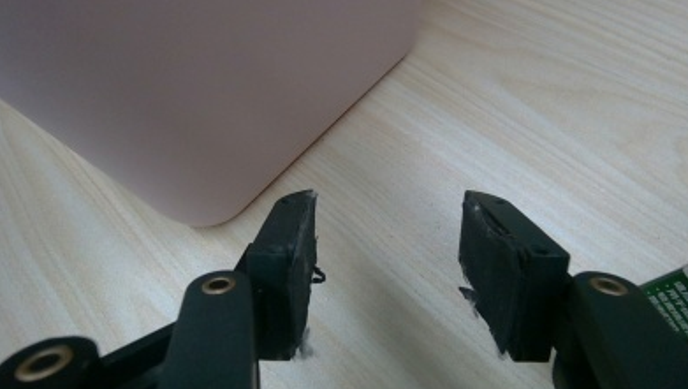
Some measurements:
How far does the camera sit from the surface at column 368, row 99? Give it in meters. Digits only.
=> 0.178
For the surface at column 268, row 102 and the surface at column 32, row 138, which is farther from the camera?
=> surface at column 32, row 138
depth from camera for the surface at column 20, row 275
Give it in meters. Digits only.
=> 0.157
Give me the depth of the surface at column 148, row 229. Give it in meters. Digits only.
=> 0.160
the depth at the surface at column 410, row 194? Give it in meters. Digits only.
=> 0.153
